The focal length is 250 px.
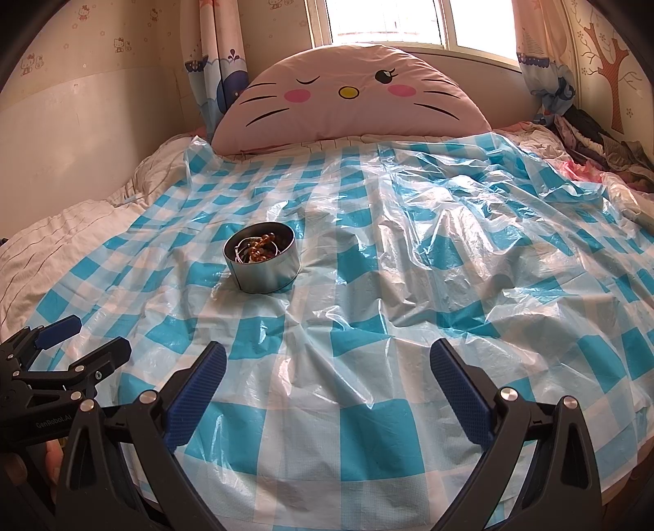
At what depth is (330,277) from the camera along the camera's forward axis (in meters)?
0.307

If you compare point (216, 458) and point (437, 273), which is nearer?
point (216, 458)

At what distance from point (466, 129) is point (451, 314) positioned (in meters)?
0.830

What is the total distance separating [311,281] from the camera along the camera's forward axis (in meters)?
0.308

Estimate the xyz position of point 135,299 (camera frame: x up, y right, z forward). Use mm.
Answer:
(-42, -316, 320)

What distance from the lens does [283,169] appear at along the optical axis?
2.434ft

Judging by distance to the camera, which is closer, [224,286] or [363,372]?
[363,372]

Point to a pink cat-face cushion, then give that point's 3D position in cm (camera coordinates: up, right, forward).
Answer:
(348, 94), at (65.6, 7.1, 74.8)

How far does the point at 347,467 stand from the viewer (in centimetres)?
12.7

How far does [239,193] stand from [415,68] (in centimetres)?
82.6

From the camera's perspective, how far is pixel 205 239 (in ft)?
1.348

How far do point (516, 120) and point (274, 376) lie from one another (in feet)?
4.850

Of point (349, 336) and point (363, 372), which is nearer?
point (363, 372)

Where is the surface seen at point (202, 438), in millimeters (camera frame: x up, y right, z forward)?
(-126, -96, 144)

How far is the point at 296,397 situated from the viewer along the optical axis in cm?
17.5

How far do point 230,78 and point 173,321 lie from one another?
1077 mm

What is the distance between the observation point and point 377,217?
36.3cm

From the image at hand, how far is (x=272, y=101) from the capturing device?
2.570 feet
